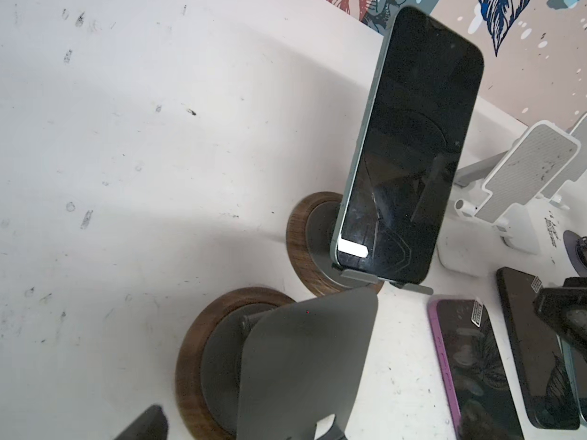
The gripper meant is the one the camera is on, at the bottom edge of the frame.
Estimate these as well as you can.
Teleop check — nudging the hand 85 mm forward, would it still be short of the dark phone stand at (314, 215)?
A) Yes
B) No

A

